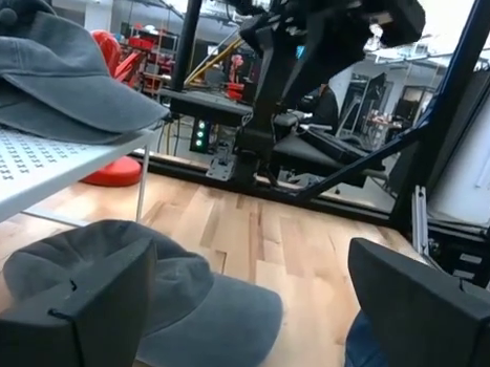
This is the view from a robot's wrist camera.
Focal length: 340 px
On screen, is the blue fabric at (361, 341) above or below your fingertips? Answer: The blue fabric at (361, 341) appears below the fingertips in the photo.
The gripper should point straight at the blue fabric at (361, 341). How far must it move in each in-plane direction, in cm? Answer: Adjust 12 cm right and 19 cm down.
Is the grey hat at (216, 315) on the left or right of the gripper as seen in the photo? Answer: For the grey hat at (216, 315), it's left.
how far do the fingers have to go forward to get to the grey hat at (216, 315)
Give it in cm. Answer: Still 16 cm.
